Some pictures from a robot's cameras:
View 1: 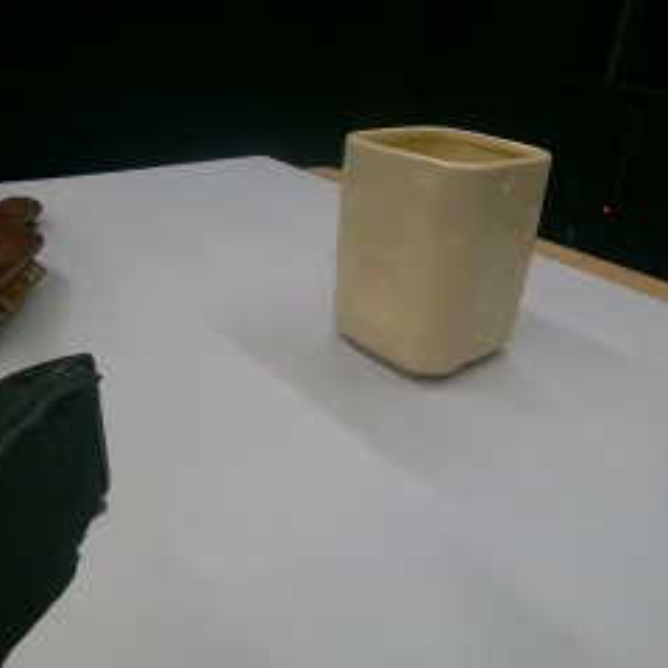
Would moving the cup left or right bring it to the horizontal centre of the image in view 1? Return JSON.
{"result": "left"}
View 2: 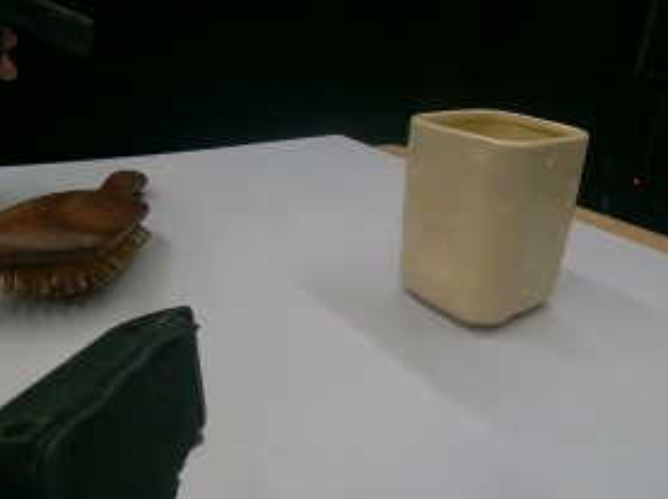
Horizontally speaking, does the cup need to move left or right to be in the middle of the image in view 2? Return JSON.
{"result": "left"}
